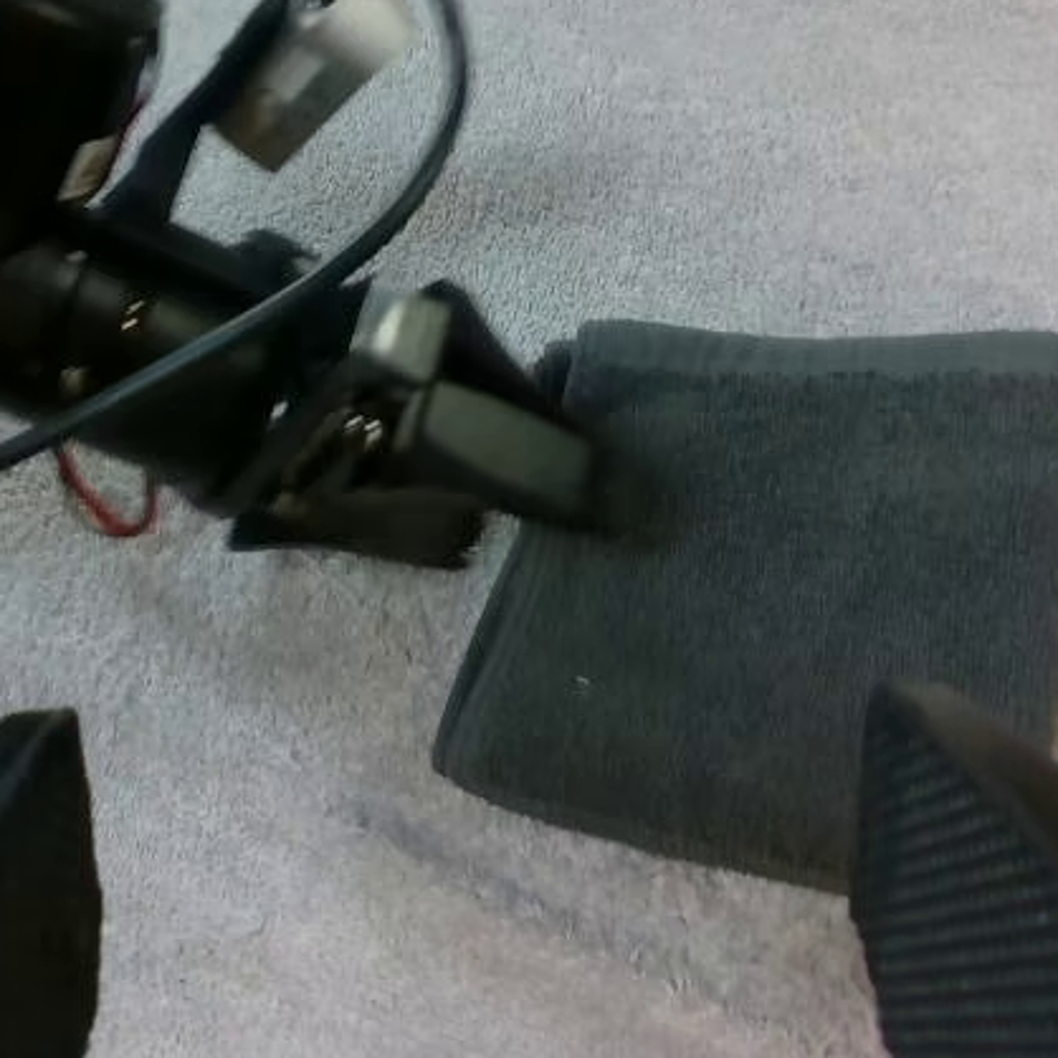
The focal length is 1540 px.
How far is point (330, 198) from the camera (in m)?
0.52
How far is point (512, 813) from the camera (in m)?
0.41
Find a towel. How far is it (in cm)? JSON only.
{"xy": [816, 580], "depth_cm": 40.8}
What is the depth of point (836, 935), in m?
0.37
